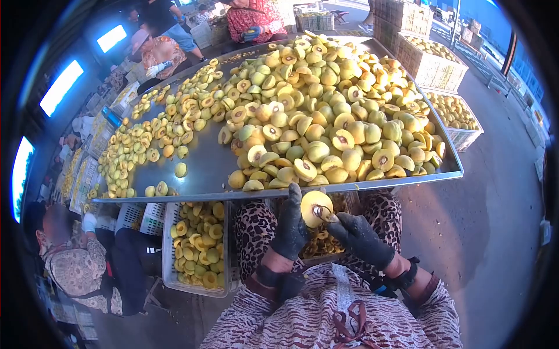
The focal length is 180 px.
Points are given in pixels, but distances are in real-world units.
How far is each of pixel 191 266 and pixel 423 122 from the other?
111.2 centimetres

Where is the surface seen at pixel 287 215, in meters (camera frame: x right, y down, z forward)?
(0.003, 0.065, 0.329)

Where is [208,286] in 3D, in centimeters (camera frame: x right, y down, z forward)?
(-32.3, 44.7, 60.6)

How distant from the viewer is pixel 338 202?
771 millimetres

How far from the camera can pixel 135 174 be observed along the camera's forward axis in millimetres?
730

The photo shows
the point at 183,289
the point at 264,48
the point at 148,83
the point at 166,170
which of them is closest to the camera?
the point at 183,289

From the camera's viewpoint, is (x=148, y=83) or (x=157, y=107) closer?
(x=157, y=107)

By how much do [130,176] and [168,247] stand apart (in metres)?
0.485

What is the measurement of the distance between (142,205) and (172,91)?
86.5 centimetres

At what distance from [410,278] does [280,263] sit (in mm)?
257

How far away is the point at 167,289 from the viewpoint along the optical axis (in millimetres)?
769

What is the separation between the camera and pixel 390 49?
92.6 centimetres

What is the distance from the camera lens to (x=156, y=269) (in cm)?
80.2

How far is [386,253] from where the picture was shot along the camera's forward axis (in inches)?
10.08

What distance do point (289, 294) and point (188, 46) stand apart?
8.083 feet

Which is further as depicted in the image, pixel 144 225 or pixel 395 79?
pixel 144 225

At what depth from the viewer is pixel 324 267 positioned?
0.435 metres

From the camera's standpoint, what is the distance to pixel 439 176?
16.02 inches

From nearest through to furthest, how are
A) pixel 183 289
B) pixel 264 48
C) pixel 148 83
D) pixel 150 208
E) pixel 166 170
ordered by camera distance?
pixel 183 289, pixel 166 170, pixel 150 208, pixel 264 48, pixel 148 83

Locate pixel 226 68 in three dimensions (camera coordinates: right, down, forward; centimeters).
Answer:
(-39.1, -73.8, 97.0)

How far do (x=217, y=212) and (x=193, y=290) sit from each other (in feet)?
1.173

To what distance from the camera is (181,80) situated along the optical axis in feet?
3.409
